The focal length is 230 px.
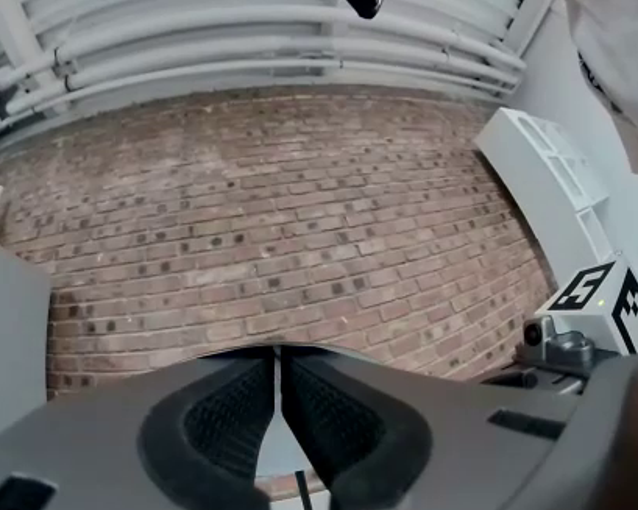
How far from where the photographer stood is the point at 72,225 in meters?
0.613

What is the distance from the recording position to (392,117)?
1235mm

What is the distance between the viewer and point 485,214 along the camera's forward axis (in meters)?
1.080

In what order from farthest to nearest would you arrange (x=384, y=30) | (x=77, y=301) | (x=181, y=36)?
(x=384, y=30), (x=181, y=36), (x=77, y=301)

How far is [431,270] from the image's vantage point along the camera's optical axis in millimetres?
881

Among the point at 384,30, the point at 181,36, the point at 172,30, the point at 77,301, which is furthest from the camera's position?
the point at 384,30

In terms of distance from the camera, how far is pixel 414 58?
1213mm

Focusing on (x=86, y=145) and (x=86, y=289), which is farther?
(x=86, y=145)

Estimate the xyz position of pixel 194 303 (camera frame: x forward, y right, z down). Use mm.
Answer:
(651, -376, 157)

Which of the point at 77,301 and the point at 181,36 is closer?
the point at 77,301

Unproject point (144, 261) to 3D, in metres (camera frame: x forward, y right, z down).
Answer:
(0.653, -0.579, 0.033)

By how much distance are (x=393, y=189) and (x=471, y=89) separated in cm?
168.4

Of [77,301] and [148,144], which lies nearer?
[77,301]

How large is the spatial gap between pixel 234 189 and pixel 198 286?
39.3 centimetres

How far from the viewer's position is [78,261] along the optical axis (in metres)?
0.580

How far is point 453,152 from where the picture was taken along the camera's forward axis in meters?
1.228

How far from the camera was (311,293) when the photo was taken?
2.461 ft

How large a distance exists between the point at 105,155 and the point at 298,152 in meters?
0.933

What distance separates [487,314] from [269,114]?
4.364ft

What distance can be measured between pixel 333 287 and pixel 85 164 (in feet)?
4.073

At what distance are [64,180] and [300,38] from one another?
139.6cm

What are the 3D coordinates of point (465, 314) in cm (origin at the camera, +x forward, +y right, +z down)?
(84.4, 55.6, 22.8)

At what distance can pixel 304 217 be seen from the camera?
852mm
